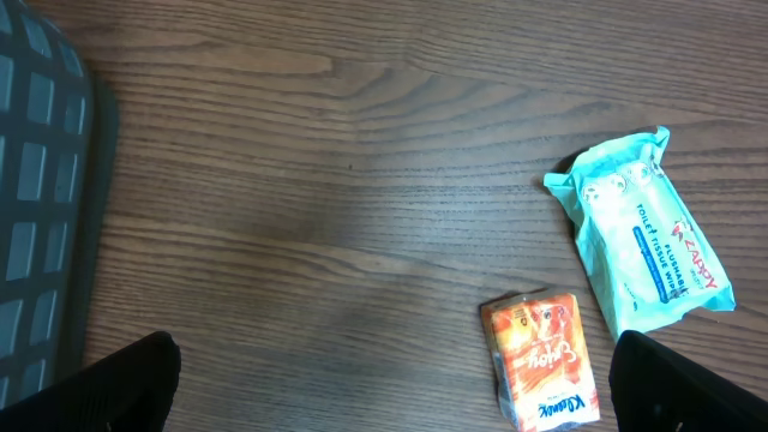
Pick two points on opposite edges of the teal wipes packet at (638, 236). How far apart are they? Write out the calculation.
Physical span ≈ 11.5 cm
Opposite edges: (600, 144), (673, 321)
Span in the image = √((673 − 600)² + (321 − 144)²) = 191 px
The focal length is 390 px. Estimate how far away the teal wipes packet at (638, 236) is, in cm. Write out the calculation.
Distance = focal length × physical span / span in the image = 390 × 11.5 / 191 = 23.5 cm
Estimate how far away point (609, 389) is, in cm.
25.1
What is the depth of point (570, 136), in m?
0.255
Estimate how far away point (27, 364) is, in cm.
19.0
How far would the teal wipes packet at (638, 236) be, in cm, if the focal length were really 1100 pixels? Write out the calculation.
Distance = focal length × physical span / span in the image = 1100 × 11.5 / 191 = 66.2 cm
